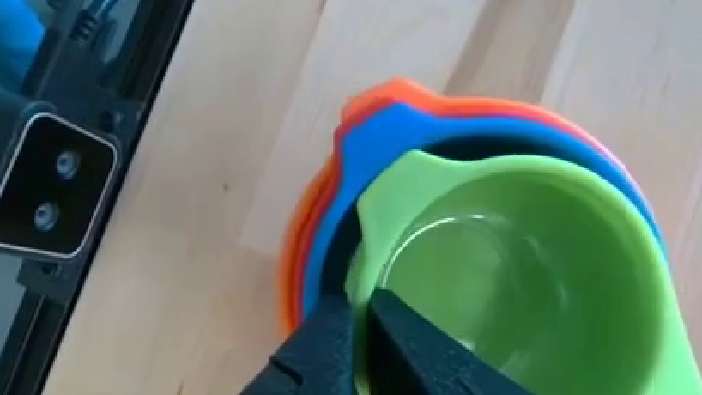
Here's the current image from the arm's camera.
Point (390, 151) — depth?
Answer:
4.5 inches.
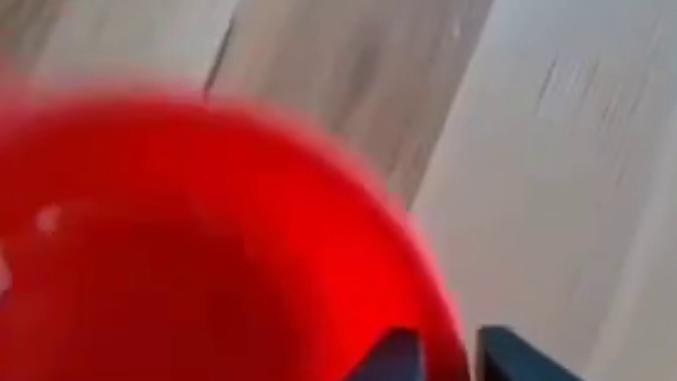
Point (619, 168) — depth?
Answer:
6.2 inches.
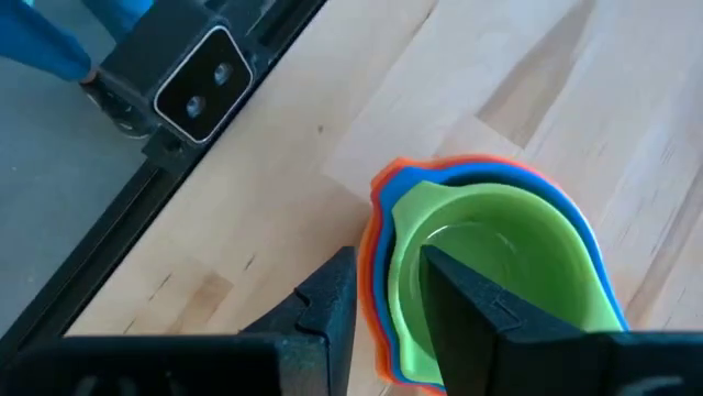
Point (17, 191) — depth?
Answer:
25.9 inches.
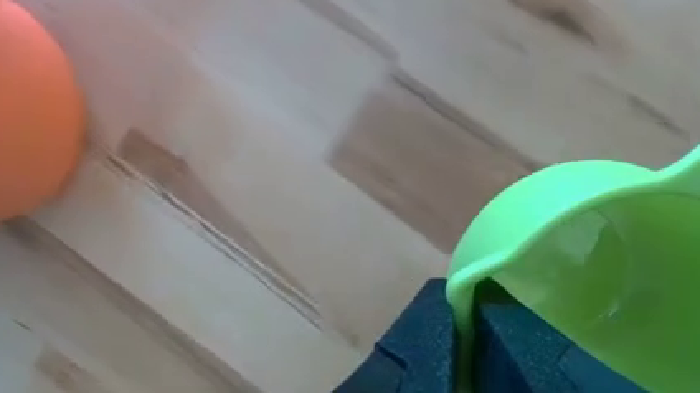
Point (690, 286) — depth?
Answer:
4.4 inches.
